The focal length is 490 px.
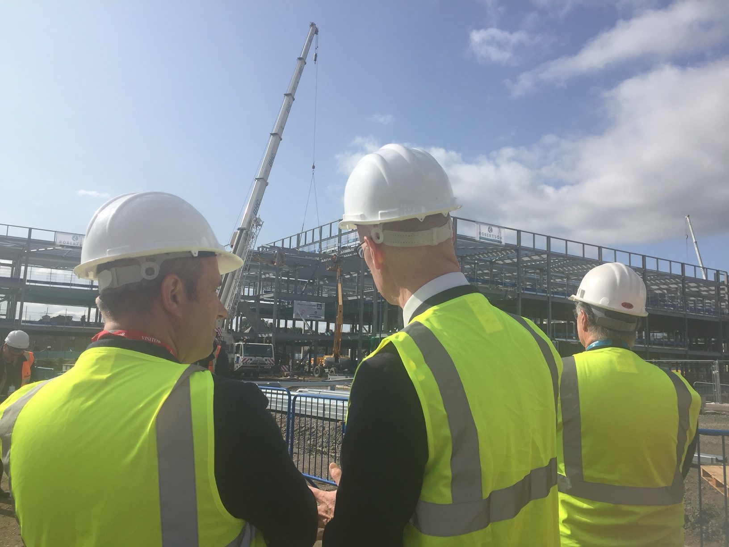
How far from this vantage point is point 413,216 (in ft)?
5.60

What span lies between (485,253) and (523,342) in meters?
30.5

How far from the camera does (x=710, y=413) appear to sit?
16766mm

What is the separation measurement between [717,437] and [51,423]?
41.4ft

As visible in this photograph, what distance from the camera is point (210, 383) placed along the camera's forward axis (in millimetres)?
1324

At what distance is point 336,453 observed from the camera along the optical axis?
867 cm

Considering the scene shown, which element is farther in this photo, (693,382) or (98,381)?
(693,382)

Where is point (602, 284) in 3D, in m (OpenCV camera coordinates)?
(1.38, 0.06, 2.85)

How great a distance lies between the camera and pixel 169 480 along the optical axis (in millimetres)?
1244

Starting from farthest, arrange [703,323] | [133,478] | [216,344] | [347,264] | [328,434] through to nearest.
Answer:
[703,323] → [347,264] → [216,344] → [328,434] → [133,478]

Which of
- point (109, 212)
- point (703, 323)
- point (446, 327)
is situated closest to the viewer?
point (446, 327)

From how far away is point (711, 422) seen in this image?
1458 cm

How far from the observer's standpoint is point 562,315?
42.6 m

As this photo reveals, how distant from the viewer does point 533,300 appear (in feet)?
115

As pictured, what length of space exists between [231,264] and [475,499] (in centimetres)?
143

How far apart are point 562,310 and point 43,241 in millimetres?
38346

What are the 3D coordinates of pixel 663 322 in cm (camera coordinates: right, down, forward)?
(2623, 429, 4312)

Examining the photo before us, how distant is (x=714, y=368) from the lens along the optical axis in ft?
61.5

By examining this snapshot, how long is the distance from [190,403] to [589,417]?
73.0 inches

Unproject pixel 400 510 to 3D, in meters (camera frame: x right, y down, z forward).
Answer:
(0.09, 0.61, 1.27)

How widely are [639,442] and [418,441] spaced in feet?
5.02

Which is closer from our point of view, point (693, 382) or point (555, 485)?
point (555, 485)

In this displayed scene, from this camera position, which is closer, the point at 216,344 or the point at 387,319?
the point at 216,344
